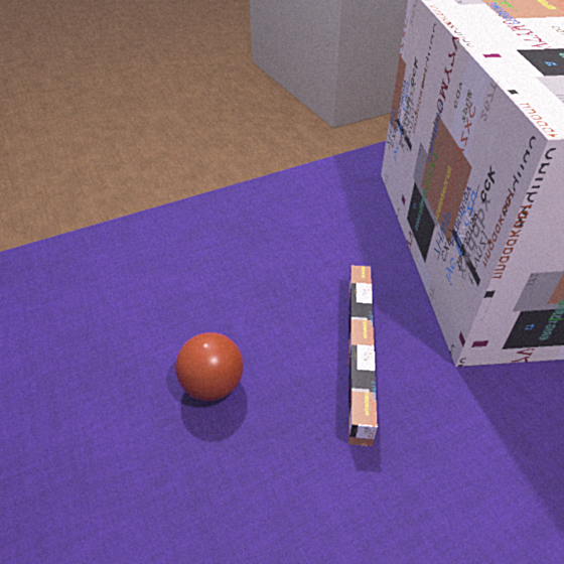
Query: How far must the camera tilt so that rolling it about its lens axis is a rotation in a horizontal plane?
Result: 45 deg
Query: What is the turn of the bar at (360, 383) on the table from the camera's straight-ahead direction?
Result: 6 deg
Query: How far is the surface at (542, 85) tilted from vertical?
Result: 90 deg
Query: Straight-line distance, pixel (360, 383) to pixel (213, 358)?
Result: 8 centimetres
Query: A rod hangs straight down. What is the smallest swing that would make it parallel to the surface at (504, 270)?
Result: 0 deg
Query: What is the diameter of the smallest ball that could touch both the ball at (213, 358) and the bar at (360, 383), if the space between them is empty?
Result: 6 centimetres
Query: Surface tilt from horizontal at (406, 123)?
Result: 90 deg
